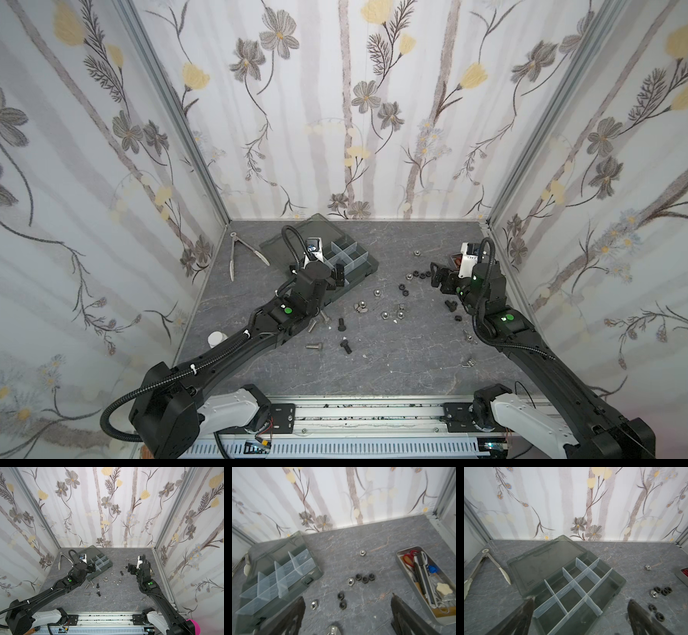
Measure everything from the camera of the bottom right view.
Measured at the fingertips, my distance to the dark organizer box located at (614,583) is 0.330 meters.
